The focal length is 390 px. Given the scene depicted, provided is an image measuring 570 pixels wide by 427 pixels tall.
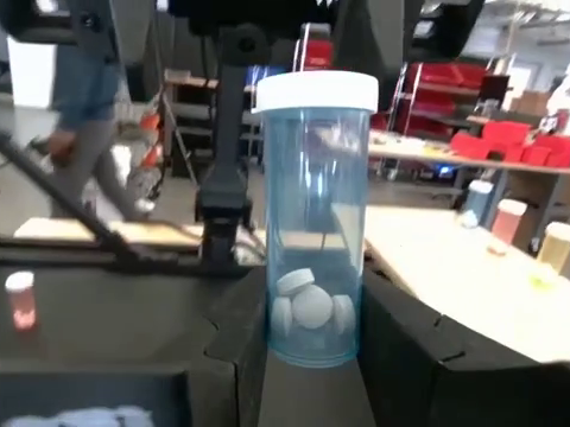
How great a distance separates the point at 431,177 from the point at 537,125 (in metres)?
1.945

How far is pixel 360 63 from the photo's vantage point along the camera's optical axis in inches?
4.65

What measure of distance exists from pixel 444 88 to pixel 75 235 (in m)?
4.837

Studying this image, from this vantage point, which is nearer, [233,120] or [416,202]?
[233,120]

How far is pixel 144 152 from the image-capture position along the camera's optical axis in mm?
2763

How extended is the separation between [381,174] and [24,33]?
5099mm

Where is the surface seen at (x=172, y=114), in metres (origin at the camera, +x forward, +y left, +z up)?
(3.728, 1.109, 0.975)

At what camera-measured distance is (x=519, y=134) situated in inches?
107.75

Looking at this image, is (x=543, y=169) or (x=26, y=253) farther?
(x=543, y=169)

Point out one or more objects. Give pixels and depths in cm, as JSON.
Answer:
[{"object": "blue medicine bottle", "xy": [314, 225], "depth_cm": 8.6}]

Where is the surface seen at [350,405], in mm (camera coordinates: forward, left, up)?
(406, -69, -203)

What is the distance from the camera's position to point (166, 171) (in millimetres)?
3716

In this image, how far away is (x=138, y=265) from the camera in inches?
22.93

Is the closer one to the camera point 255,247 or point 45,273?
point 45,273

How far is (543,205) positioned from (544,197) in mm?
69

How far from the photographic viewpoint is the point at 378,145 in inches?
105.65

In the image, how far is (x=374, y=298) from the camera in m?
0.083

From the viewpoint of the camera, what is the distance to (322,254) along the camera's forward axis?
0.087 meters
